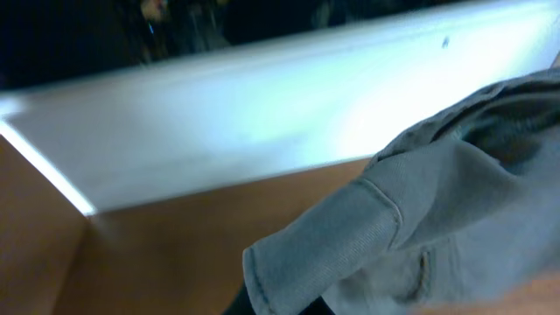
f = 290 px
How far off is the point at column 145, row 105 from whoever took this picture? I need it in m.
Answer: 0.660 m
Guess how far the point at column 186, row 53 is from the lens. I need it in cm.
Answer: 66.8 cm
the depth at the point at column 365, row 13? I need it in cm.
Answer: 65.6 cm
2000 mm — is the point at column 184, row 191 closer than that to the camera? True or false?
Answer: true
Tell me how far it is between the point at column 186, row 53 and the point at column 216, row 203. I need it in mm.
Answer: 420 mm
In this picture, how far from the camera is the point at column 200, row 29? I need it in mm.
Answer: 638 mm
